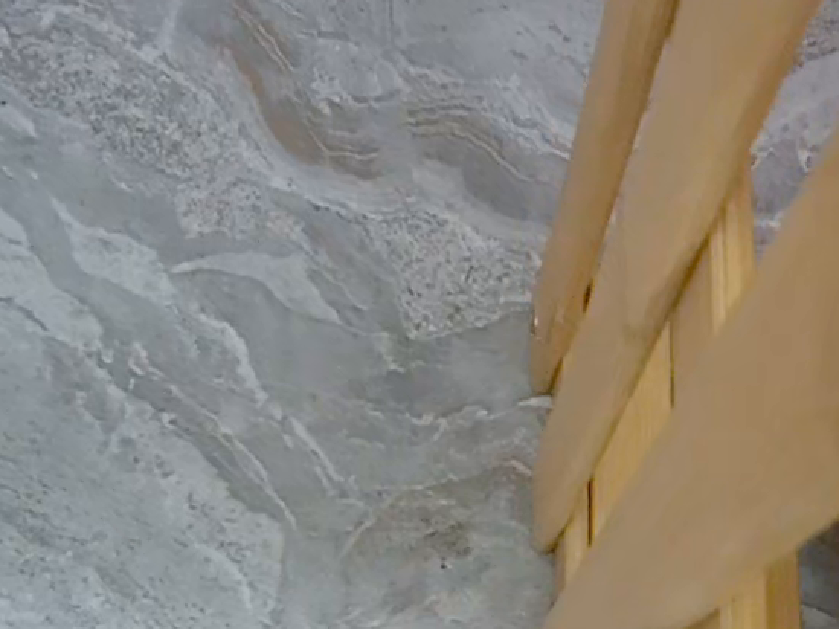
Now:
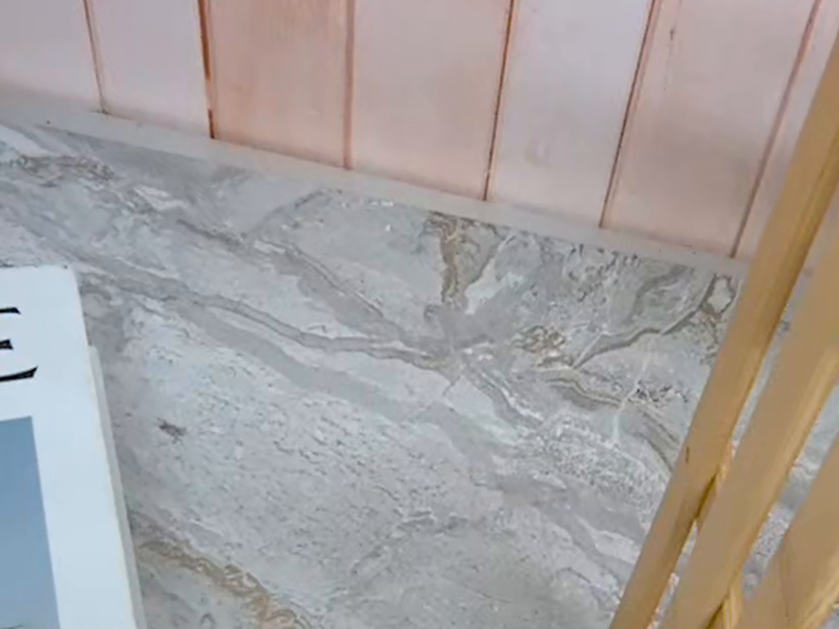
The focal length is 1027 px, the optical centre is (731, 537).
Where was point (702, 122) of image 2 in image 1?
out of view
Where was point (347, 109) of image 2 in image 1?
out of view
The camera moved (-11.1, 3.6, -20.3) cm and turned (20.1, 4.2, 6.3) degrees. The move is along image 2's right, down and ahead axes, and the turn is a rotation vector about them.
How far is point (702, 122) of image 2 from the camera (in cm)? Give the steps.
Same point in image 1: out of view, so can't triangulate
Depth ≈ 52.8 cm
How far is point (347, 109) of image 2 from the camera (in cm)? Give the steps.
Same point in image 1: out of view, so can't triangulate
Depth ≈ 51.2 cm
